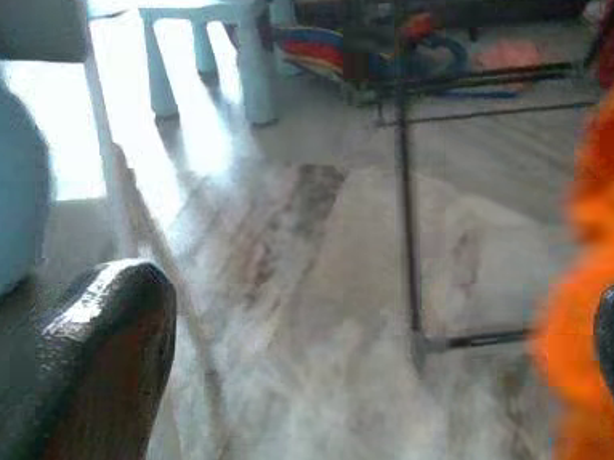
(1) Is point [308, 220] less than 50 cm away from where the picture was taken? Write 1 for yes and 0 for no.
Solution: 0
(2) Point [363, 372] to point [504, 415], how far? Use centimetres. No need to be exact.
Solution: 22 cm
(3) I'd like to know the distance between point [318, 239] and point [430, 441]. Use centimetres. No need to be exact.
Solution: 47 cm
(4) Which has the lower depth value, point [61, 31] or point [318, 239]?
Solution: Point [61, 31]
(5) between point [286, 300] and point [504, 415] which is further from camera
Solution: Point [286, 300]
